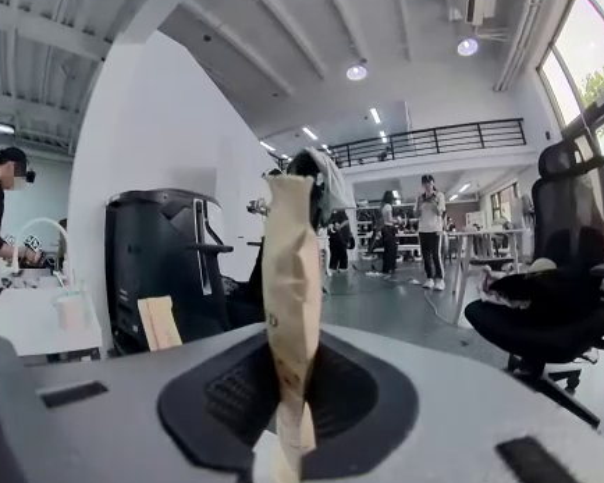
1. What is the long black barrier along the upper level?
A railing
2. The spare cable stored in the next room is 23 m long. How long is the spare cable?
23 m
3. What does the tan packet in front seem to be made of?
It seems to be made of brown paper.
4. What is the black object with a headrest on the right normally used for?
Sitting on
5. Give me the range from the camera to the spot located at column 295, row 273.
Roughly 8 centimeters
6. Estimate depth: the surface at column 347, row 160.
Roughly 588 centimeters
